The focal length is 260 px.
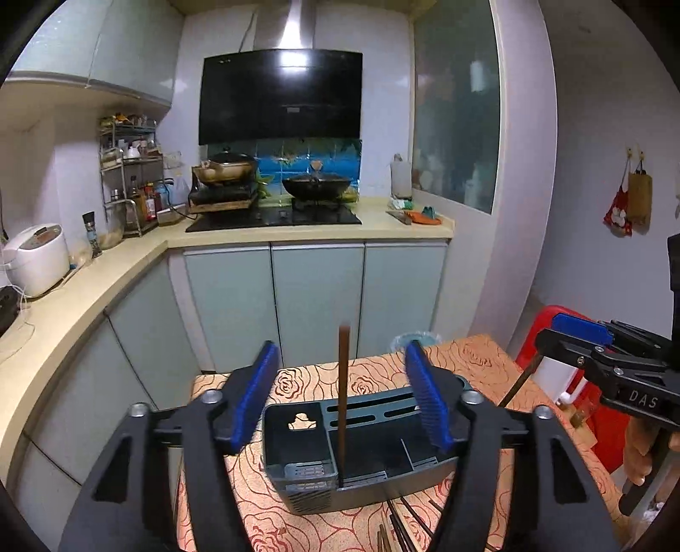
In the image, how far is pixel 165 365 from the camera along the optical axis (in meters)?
0.80

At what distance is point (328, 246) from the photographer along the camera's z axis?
99.2 centimetres

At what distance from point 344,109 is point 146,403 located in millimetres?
1529

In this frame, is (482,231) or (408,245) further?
(408,245)

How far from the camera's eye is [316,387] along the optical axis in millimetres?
436

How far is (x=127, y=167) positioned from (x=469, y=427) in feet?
4.64

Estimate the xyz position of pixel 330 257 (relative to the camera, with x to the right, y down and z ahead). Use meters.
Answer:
(-0.035, -0.094, 1.015)

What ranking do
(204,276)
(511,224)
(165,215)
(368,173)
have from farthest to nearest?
(368,173) > (165,215) > (204,276) > (511,224)

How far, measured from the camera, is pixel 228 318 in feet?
3.49

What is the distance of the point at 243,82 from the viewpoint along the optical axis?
967 mm

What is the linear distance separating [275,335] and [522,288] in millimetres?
1108

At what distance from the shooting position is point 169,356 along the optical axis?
2.777 ft

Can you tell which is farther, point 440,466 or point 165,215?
point 165,215

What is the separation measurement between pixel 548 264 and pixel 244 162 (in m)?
2.33

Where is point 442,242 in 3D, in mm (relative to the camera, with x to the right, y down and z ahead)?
(444, -169, 1065)

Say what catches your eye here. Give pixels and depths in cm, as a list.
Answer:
- grey-blue utensil holder (366, 450): 22.9 cm
- rose-patterned table (306, 382): 44.1 cm

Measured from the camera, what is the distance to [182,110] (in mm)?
1048

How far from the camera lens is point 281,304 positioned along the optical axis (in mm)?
1074
